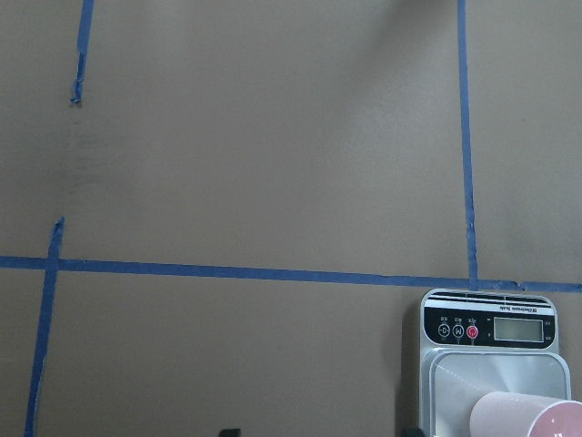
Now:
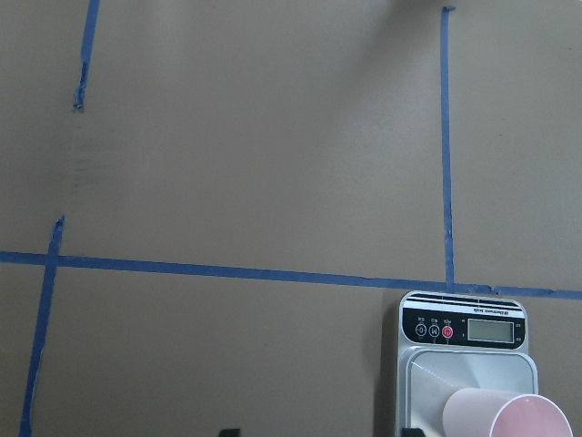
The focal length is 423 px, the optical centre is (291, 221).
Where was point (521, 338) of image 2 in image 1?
[551, 336]
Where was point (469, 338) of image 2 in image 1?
[496, 338]
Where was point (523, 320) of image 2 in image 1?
[552, 318]
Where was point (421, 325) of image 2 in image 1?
[444, 325]
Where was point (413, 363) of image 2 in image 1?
[437, 366]
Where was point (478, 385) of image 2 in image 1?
[507, 388]
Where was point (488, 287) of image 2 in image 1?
[514, 283]
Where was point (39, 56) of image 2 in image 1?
[34, 49]
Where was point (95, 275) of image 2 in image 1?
[98, 279]
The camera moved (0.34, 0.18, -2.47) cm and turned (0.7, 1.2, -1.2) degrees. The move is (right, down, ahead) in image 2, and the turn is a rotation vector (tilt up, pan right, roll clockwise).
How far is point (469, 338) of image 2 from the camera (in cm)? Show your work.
Same point in image 1: (496, 338)
Lens distortion: small
With the camera's turn undone = (496, 338) rotated by (-0.7, -1.2, 1.2) degrees = (483, 347)
Disparity in x = 483 - 469 = 14 px
Pixels from centre = 483 - 291 = 192 px
Depth = (focal length · move right - pixels from centre · move ahead) / disparity = (423 · 0.34 - 192 · (-2.47)) / 14 = (143.82 - (-474.24)) / 14 = 618.06 / 14 = 44.1 cm
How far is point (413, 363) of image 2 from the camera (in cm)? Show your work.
Same point in image 1: (437, 366)
Lens distortion: small
With the camera's turn undone = (437, 366) rotated by (-0.7, -1.2, 1.2) degrees = (425, 374)
Disparity in x = 425 - 413 = 12 px
Pixels from centre = 425 - 291 = 134 px
Depth = (focal length · move right - pixels from centre · move ahead) / disparity = (423 · 0.34 - 134 · (-2.47)) / 12 = (143.82 - (-330.98)) / 12 = 474.8 / 12 = 39.6 cm
